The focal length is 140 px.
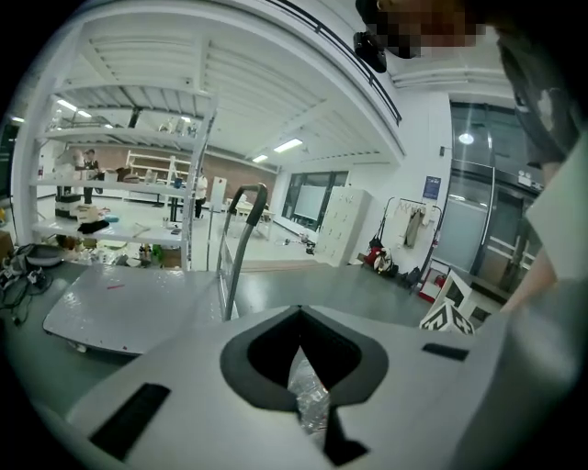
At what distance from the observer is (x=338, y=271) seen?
6.983ft

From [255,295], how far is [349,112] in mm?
2564

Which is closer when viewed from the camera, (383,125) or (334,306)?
(334,306)

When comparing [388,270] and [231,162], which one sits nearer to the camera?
[388,270]

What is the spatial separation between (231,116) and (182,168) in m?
3.318

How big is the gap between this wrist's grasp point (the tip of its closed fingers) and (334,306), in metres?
1.345

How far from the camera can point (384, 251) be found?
233.0cm

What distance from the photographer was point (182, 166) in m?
4.101

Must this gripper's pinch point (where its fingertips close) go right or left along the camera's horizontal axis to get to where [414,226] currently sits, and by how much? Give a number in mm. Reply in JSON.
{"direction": "right", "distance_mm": 1938}

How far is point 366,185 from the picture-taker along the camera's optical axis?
3114 mm

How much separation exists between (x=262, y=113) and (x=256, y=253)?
2.960 m

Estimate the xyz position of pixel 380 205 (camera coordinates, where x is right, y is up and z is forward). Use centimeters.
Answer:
(190.4, 71.5, 281.2)

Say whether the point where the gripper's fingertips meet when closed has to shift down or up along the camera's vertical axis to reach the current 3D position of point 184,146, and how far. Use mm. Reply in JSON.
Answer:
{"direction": "up", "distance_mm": 958}

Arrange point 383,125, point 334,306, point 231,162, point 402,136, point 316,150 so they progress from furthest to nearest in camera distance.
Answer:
point 231,162, point 316,150, point 402,136, point 383,125, point 334,306

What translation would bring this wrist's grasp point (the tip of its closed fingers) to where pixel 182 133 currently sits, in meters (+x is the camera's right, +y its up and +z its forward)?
(-0.888, 0.854, 0.633)

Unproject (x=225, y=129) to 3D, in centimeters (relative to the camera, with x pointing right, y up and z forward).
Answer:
(-203.9, 309.6, 317.0)

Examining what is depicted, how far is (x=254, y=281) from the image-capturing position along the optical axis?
1315 mm

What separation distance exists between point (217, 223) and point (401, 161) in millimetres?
5090

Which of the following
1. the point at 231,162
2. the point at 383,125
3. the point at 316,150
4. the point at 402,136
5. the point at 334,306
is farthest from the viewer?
the point at 231,162

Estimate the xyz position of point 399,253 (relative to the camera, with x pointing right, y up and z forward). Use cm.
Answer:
(200.2, -33.2, 233.7)

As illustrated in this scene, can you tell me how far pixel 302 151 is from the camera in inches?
125.26

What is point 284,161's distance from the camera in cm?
513.3

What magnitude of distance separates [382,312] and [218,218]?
521.3 centimetres

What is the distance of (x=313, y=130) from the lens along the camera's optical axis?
8.819 ft

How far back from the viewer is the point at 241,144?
4176 mm

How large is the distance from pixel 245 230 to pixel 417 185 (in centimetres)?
327.2

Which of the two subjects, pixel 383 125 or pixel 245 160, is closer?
pixel 383 125
